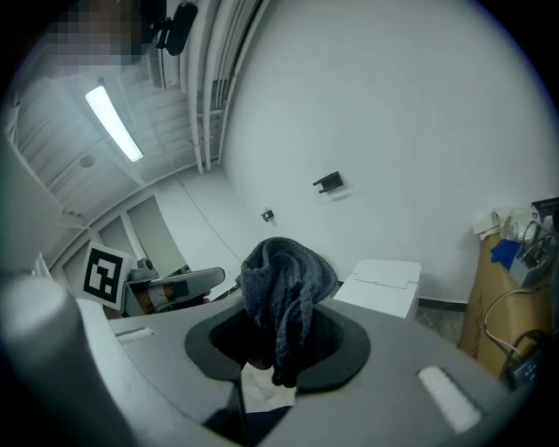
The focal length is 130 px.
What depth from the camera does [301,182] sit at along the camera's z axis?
1118mm

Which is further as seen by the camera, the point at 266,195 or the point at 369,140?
the point at 266,195

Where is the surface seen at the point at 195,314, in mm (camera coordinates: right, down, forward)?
(-49, 50, 60)

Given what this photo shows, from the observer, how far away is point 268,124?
41.29 inches

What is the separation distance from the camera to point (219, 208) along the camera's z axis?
8.443 feet

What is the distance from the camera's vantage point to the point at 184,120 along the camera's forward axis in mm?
1379

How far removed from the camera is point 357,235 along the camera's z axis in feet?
2.944

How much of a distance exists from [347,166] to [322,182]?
0.191m

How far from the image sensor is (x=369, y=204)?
72.8 cm

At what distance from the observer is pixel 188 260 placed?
2239mm

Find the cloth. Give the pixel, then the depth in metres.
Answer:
(284, 280), 0.088 metres

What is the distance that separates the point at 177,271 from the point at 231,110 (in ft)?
9.664

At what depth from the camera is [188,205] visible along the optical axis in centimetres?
232.1

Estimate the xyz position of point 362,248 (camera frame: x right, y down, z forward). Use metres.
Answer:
(0.630, 0.156, 0.911)

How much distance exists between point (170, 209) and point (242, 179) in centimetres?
161.0

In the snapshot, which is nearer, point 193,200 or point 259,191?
point 259,191

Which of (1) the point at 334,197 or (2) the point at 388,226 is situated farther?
(1) the point at 334,197

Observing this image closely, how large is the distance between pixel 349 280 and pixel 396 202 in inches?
21.05
